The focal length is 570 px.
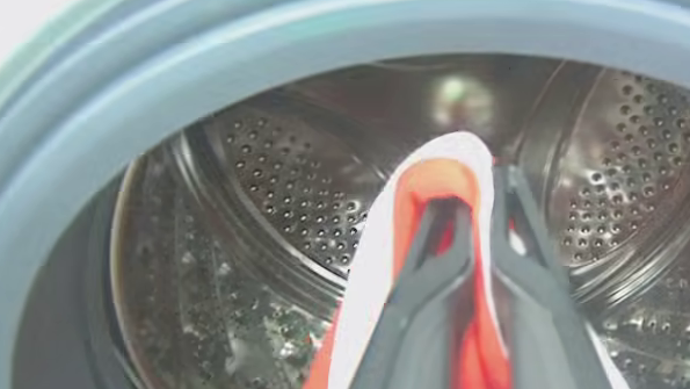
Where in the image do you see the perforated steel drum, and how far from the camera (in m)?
[682, 210], 0.501 m

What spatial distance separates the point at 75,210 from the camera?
0.166 metres

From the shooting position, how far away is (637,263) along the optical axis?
1.751ft

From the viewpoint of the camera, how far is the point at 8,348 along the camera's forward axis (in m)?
0.192

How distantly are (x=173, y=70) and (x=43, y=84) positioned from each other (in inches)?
1.24

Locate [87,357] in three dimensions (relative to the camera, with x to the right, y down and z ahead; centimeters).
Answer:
(-9.3, 6.0, 24.5)

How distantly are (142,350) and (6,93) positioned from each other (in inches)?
7.03

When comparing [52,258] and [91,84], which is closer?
[91,84]

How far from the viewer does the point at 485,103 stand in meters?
0.523

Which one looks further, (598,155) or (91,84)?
(598,155)

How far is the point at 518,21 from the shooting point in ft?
0.385

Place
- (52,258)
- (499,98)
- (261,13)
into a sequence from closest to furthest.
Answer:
1. (261,13)
2. (52,258)
3. (499,98)

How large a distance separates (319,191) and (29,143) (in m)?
0.432

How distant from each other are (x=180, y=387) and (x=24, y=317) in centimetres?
15.9

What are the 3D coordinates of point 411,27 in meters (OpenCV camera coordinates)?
(0.014, -0.037, 0.125)

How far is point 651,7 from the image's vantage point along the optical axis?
108 mm

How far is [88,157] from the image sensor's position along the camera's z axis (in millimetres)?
155

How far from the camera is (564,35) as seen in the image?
0.117 metres
